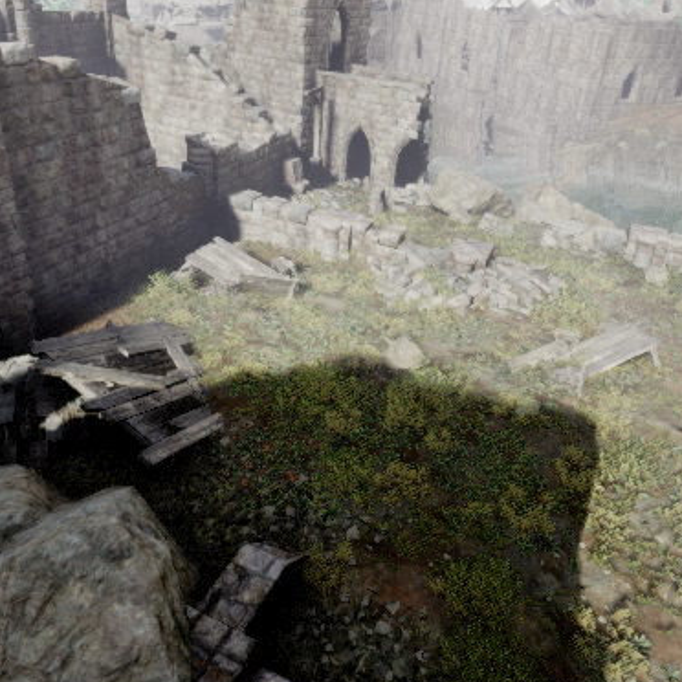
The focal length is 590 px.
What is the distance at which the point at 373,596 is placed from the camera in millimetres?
9435

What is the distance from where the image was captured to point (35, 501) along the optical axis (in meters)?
9.51

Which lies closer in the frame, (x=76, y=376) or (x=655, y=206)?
(x=76, y=376)

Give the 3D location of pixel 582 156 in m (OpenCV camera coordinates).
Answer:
(18.43, -14.16, 43.00)

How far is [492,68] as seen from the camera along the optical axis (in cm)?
5244

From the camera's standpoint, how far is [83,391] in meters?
11.9

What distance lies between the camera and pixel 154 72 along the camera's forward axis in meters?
25.6

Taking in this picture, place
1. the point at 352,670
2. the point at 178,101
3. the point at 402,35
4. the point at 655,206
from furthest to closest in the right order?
the point at 402,35
the point at 655,206
the point at 178,101
the point at 352,670

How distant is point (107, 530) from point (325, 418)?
17.8 feet

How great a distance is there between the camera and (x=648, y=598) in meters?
9.30

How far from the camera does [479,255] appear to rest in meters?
18.1

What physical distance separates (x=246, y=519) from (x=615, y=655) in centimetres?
588

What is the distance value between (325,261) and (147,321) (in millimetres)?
6476

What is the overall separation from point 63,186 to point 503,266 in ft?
42.7

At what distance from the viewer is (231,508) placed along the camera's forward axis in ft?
35.7

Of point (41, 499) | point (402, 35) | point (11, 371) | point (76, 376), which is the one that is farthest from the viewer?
point (402, 35)

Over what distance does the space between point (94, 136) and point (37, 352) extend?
6784 mm

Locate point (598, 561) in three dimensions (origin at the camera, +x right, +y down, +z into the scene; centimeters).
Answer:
(413, 346, 988)

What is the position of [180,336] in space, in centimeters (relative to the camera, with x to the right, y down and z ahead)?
(-420, -21, 1558)

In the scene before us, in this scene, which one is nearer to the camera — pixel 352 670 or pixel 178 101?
pixel 352 670

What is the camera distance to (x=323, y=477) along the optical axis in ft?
37.1

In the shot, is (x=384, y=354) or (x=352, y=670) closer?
(x=352, y=670)

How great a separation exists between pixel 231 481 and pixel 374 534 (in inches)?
113
